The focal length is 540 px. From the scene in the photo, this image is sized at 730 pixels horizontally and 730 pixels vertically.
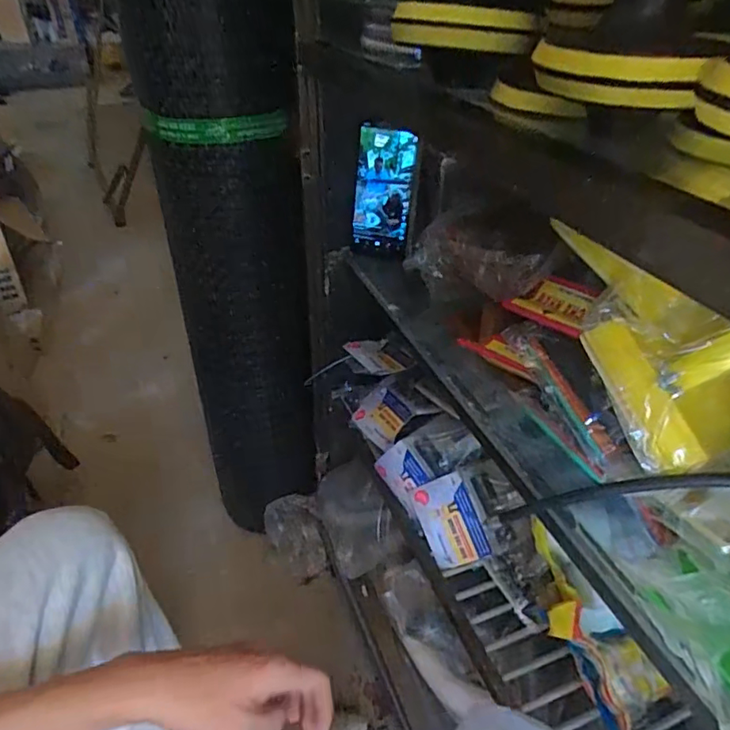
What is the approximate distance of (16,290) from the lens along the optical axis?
1.73 meters

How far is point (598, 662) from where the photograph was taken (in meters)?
0.51

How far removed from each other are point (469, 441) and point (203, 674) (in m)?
0.38

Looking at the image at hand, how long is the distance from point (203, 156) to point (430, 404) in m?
0.45

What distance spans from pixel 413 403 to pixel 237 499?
1.833 ft

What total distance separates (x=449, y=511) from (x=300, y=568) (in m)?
0.57

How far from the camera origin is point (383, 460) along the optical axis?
2.272 feet

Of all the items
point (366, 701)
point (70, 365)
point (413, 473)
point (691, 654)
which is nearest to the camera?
point (691, 654)

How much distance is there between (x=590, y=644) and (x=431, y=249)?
1.345ft

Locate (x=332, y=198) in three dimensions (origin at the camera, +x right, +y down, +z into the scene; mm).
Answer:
(-43, -218, 711)

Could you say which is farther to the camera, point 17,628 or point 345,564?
point 345,564

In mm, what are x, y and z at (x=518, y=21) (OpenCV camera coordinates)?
(93, -208, 329)

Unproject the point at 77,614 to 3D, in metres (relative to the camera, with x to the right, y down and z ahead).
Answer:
(-0.234, 0.204, 0.444)

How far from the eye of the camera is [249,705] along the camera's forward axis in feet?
1.30

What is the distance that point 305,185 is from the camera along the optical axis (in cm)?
69.1

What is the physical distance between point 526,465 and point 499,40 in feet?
0.98

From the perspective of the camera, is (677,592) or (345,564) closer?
(677,592)

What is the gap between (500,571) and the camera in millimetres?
612

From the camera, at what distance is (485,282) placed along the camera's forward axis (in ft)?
1.57

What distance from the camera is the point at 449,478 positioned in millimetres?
650

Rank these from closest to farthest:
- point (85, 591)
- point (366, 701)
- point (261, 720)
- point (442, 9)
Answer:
1. point (442, 9)
2. point (261, 720)
3. point (85, 591)
4. point (366, 701)

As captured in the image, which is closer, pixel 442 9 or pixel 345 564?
pixel 442 9

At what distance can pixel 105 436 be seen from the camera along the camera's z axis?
4.903 ft
